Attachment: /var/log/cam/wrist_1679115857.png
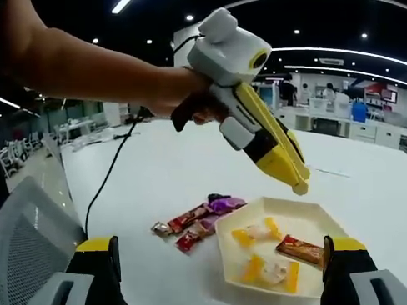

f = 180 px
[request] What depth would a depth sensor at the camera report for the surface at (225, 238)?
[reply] ~25.1 centimeters.
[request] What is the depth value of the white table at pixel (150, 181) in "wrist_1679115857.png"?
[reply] ~49.4 centimeters.
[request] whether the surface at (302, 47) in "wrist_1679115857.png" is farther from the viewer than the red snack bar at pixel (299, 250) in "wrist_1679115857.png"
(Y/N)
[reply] Y.
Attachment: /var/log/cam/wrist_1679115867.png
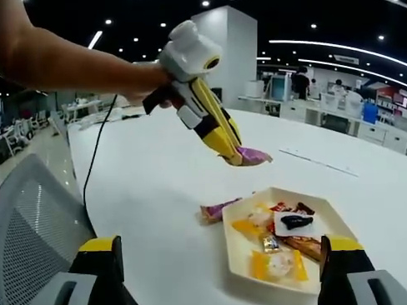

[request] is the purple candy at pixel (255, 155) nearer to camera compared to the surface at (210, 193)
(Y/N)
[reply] Y.
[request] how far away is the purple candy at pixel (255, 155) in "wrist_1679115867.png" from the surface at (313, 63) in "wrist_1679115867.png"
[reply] ~670.5 centimeters.
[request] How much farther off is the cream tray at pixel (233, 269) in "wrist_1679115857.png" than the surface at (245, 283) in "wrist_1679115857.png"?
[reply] ~2.9 centimeters.
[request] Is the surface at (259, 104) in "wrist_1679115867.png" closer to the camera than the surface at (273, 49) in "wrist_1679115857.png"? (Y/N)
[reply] Y.
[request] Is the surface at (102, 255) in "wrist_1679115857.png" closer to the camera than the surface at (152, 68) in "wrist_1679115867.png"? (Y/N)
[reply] Y.
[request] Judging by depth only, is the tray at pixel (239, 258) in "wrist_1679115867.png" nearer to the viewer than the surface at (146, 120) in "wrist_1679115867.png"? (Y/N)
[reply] Y.
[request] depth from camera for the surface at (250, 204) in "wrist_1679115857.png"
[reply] ~30.3 centimeters.
